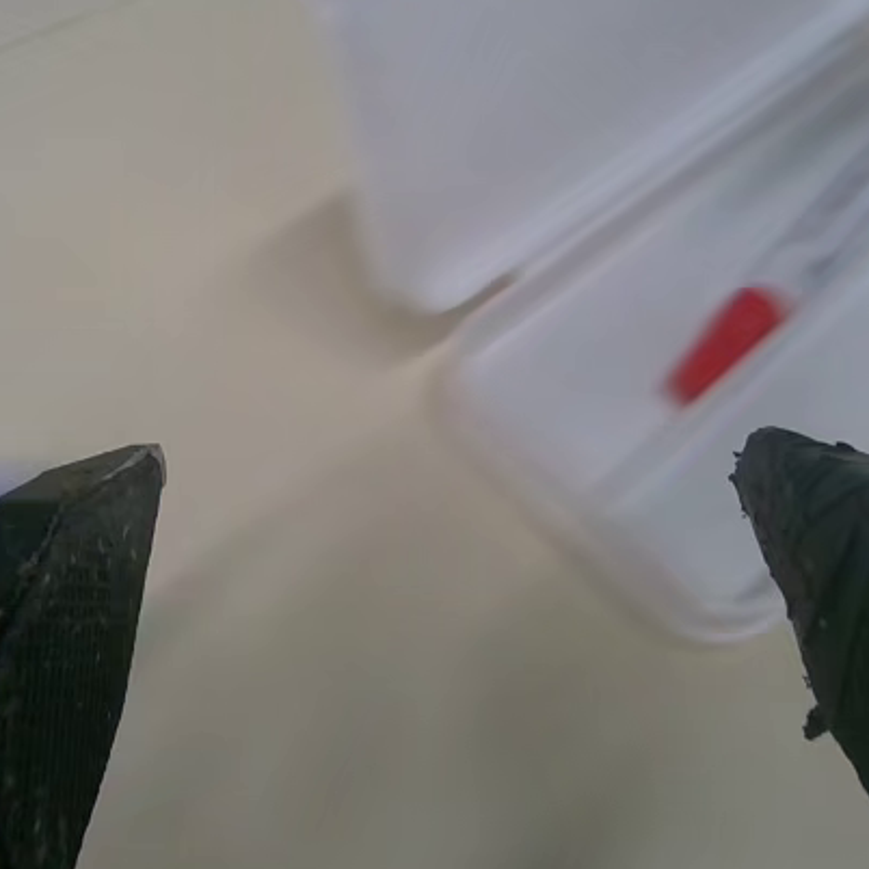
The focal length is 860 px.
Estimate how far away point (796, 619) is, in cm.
8.9
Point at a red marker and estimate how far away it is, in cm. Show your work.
Location: (846, 219)
Opposite edges: (791, 230), (836, 271)
Apparent size = √((836 - 791)² + (271 - 230)²) = 61 px
Actual size ≈ 1.6 cm
Depth = focal length × actual size / apparent size = 860 × 1.6 / 61 = 22.6 cm
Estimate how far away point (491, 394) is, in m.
0.202
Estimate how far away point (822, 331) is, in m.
0.213
